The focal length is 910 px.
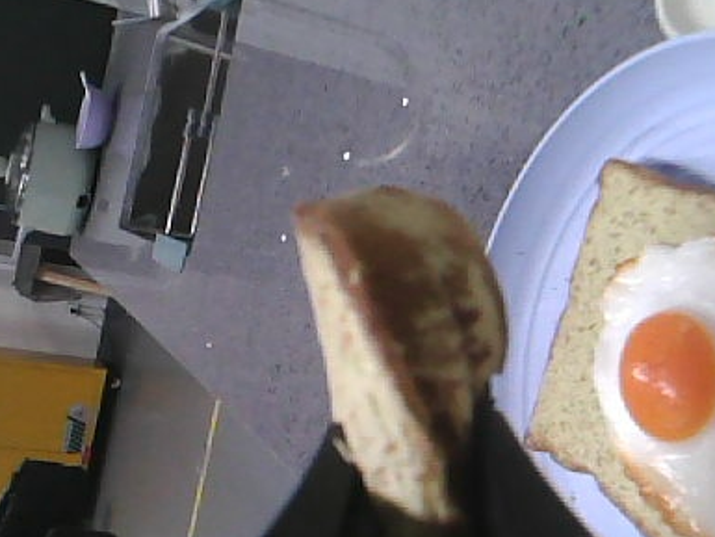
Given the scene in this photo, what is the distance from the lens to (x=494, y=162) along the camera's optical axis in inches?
17.25

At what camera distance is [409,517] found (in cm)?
9.3

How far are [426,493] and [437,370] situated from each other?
0.013 meters

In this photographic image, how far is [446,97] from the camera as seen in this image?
49.5 cm

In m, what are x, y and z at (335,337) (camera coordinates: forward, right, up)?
(0.102, -0.002, -0.008)

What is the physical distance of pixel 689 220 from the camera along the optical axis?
0.282m

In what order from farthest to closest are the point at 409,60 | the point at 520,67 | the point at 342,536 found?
the point at 409,60
the point at 520,67
the point at 342,536

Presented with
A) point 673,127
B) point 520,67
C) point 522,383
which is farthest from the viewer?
point 520,67

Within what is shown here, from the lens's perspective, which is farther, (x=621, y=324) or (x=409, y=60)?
(x=409, y=60)

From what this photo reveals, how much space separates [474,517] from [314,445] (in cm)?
49.5

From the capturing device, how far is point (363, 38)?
0.620 metres

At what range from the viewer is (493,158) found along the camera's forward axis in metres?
0.440

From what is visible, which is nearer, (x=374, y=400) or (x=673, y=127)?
(x=374, y=400)

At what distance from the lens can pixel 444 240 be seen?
10.7cm

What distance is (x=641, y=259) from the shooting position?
29.0 centimetres

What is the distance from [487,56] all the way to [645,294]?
0.215m

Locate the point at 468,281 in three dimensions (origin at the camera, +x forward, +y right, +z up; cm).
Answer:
(10.6, 1.3, -0.2)

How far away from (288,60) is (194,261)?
10.87 inches

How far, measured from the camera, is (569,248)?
361 mm

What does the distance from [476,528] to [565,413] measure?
0.238 meters

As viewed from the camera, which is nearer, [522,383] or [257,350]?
[522,383]

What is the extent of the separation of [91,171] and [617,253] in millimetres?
1722

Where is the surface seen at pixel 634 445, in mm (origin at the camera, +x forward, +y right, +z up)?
(276, 84, -53)
